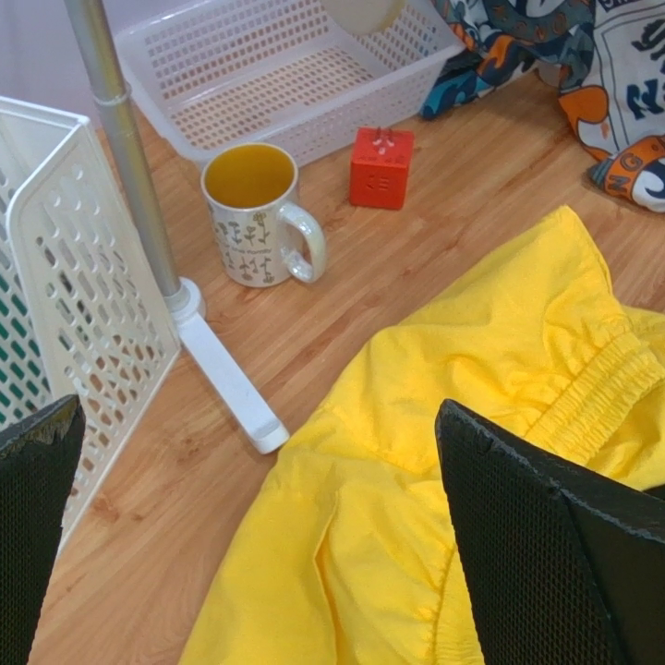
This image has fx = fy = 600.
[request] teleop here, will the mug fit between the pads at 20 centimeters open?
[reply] yes
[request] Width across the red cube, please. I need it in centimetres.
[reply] About 5.8 centimeters, judging by the image.
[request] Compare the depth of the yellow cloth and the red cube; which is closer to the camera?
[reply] Looks like the yellow cloth.
